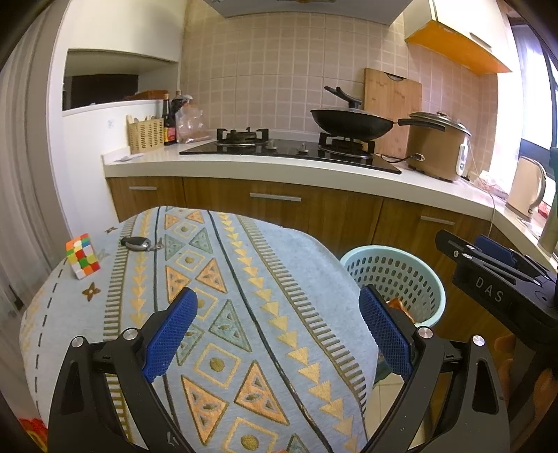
The extra depth of the surface at (x=431, y=98) over the surface at (x=177, y=230) is 34 cm.
The extra depth of the surface at (x=160, y=130) over the surface at (x=400, y=197) is 30 cm.
The extra depth of the surface at (x=239, y=81) over the surface at (x=227, y=305) is 62 cm.
The distance from the surface at (x=160, y=130) to the surface at (x=431, y=98) is 138 cm.
The distance from the camera to the surface at (x=124, y=259) is 33 cm.
